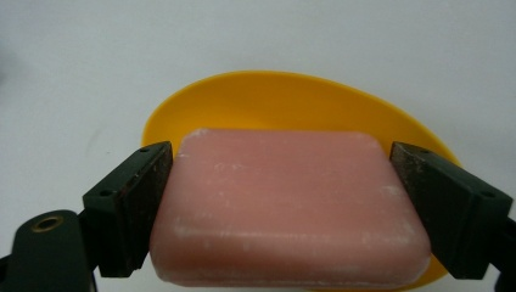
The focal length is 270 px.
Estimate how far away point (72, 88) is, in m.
0.215
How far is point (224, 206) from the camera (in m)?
0.072
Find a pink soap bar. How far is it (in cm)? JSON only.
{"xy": [287, 212], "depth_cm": 7.1}
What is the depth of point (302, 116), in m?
0.126
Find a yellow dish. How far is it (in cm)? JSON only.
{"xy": [246, 100], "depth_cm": 12.8}
